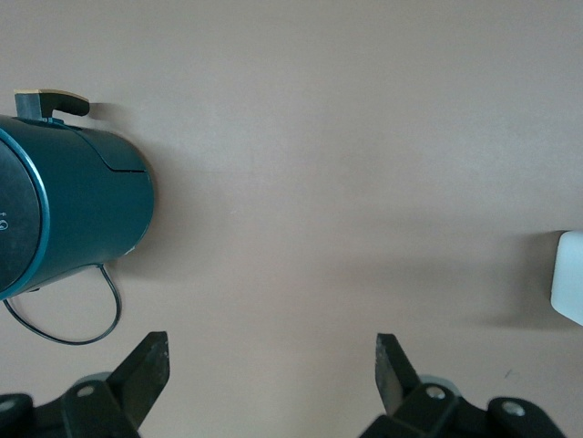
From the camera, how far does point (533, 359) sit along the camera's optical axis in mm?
623

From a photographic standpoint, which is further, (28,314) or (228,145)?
(28,314)

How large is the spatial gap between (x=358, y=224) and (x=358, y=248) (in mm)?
41

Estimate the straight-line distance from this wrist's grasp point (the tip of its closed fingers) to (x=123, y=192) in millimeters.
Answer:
442

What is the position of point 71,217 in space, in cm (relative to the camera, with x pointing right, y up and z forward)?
(-26.0, 0.6, 40.8)

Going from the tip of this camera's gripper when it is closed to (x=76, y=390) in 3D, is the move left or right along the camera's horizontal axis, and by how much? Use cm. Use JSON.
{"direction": "left", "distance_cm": 5.4}

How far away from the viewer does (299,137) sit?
594mm

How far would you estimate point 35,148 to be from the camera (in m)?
0.39

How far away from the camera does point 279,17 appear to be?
1.871ft

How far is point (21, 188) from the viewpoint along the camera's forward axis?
36.7 cm

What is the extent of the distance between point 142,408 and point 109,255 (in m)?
0.47

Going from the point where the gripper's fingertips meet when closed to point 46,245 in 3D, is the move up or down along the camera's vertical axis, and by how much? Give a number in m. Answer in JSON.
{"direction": "up", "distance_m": 0.038}

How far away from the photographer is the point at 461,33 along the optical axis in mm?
560

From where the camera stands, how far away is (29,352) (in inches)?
26.67

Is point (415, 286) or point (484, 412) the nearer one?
point (484, 412)

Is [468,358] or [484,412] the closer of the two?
[484,412]

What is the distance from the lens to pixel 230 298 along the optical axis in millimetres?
638

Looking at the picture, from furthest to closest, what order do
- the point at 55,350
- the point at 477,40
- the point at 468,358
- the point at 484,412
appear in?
the point at 55,350 → the point at 468,358 → the point at 477,40 → the point at 484,412

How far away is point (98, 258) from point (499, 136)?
65.7cm

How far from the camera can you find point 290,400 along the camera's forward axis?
2.160 ft

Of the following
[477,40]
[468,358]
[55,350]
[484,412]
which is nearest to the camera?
[484,412]

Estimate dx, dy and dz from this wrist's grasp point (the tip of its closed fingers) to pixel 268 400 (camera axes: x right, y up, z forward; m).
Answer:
(-0.039, -0.271, 0.497)

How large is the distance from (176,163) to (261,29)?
0.26 m

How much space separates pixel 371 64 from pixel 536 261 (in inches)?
17.14

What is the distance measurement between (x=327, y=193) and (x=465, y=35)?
0.34m

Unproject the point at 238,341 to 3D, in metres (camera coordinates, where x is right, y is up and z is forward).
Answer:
(-0.103, -0.218, 0.649)

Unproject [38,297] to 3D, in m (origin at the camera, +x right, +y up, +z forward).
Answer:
(-0.482, -0.139, 0.659)
